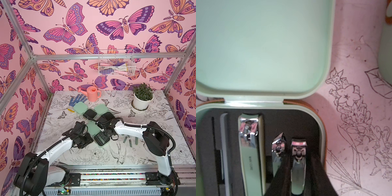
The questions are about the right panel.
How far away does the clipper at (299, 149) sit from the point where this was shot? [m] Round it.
0.09 m
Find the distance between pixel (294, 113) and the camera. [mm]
87 mm
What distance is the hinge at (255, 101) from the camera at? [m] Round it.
0.08 m
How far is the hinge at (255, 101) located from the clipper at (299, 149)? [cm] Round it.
5 cm
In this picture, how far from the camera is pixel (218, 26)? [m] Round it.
0.07 m
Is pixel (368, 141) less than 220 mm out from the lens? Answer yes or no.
Yes
